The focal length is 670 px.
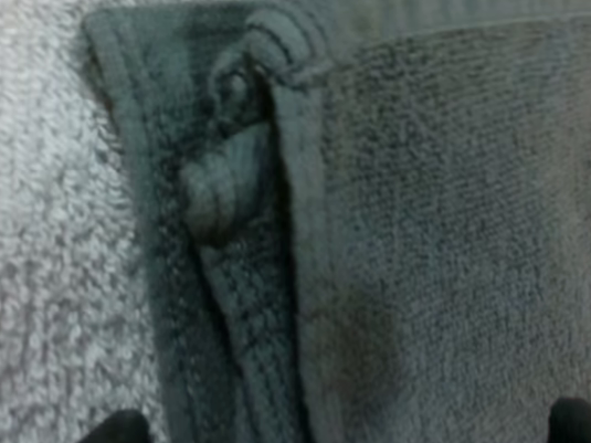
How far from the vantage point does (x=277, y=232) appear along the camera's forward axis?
109 millimetres

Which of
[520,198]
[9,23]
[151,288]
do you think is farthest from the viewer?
[520,198]

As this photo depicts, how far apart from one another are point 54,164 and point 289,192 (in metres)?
0.038

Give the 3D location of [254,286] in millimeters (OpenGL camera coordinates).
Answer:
(-6, -10, -107)

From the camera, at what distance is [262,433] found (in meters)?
0.111

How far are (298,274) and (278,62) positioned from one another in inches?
1.34

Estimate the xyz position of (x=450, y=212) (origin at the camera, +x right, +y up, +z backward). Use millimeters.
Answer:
(32, 2, -140)

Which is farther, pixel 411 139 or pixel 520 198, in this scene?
pixel 520 198

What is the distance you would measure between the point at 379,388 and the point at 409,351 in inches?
0.43

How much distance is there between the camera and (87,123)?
113 millimetres

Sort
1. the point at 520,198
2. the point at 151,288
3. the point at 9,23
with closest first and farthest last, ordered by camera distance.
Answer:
the point at 9,23 → the point at 151,288 → the point at 520,198

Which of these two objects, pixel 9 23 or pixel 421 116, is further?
pixel 421 116

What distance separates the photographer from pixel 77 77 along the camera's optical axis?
11.1 cm

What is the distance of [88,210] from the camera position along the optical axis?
115 mm

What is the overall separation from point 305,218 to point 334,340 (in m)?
0.024

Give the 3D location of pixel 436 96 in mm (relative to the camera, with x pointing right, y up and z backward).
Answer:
(28, 24, -131)

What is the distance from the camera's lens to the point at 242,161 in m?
0.101

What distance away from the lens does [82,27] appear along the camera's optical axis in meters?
0.111

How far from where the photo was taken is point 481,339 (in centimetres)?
15.5

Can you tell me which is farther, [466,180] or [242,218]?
[466,180]

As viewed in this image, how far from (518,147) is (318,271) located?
0.068 meters

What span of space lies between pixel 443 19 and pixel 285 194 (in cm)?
5.1

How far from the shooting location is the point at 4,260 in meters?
0.105
